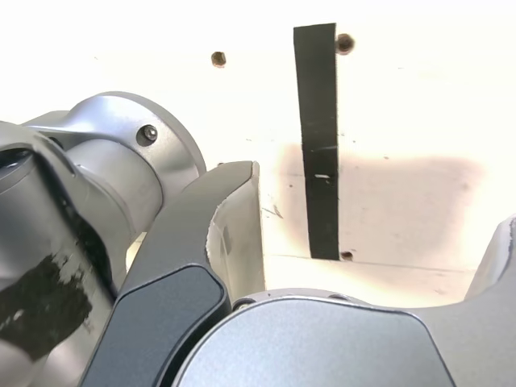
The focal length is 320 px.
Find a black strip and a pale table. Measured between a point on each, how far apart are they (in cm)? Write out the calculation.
Black strip: pixel (320, 137), depth: about 17.5 cm
Pale table: pixel (419, 97), depth: about 15.1 cm
Offset across the image: about 4.6 cm
Depth offset = 17.5 - 15.1 = 2.4 cm
Distance = sqrt(offset across the image^2 + depth offset^2) = sqrt(4.6^2 + 2.4^2) = 5.2 cm
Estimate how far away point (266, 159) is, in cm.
19.2
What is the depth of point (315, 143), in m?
0.178
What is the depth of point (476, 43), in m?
0.134
